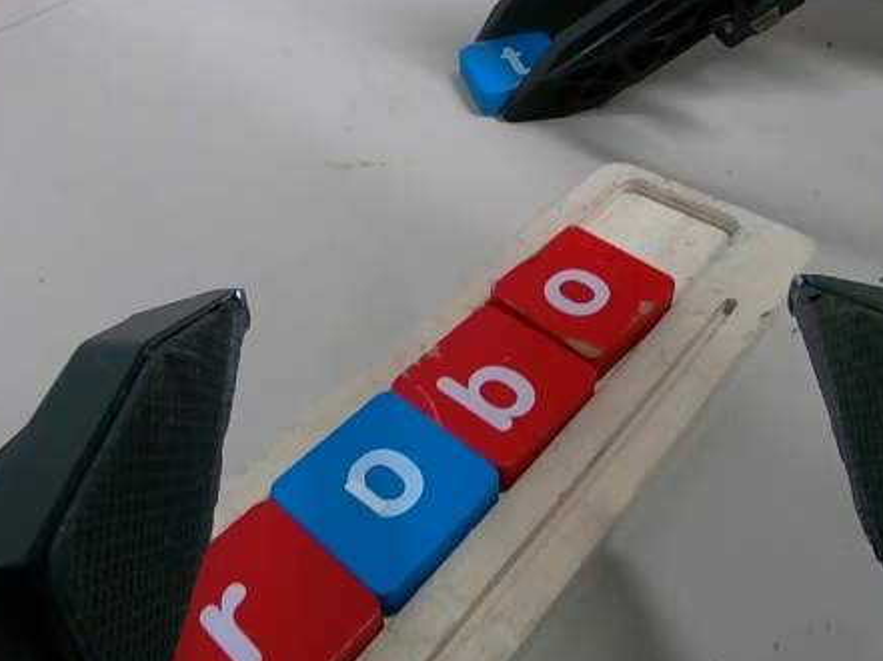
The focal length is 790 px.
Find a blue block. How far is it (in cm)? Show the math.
Location: (387, 491)
Opposite edges: (330, 551), (449, 432)
Size in the image = sqrt((449 - 330)^2 + (551 - 432)^2) = 168 px
Actual size ≈ 3.0 cm
Depth = focal length * actual size / size in the image = 790 * 3.0 / 168 = 14.1 cm
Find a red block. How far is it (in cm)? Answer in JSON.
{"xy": [281, 617], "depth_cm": 12.3}
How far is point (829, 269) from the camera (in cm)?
19.0
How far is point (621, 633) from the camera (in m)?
0.128
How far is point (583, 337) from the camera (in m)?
0.165
